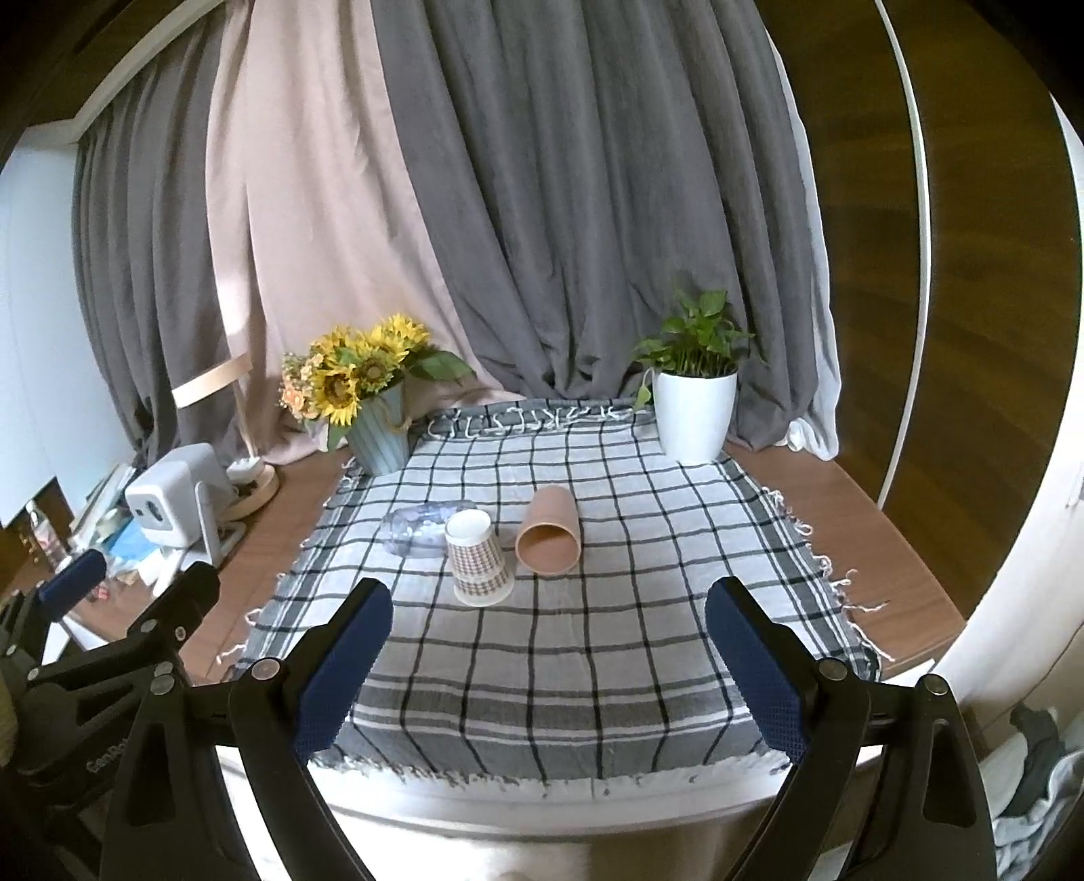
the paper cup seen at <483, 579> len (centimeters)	11
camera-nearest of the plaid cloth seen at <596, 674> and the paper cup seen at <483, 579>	plaid cloth
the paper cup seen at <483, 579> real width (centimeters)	6
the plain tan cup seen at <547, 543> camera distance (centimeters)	51
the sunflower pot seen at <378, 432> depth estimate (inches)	27
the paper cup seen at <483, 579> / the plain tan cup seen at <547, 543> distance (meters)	0.10
